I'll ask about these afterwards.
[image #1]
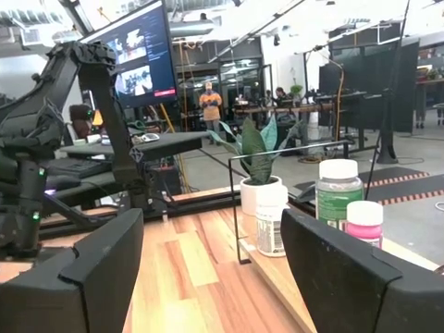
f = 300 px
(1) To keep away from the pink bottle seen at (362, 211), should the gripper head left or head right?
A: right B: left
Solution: B
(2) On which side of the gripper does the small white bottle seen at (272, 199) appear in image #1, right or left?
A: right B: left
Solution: A
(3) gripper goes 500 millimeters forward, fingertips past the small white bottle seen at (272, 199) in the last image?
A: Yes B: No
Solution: A
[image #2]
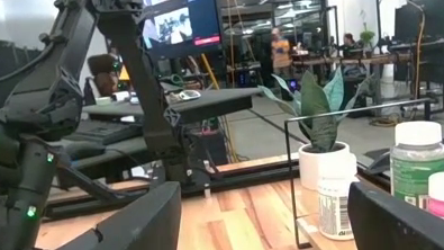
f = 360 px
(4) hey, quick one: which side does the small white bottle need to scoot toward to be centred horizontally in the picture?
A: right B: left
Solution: B
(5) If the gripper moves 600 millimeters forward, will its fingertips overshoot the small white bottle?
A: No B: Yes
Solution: B
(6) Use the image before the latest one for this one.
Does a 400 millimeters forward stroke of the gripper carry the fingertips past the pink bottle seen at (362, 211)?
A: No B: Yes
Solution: B
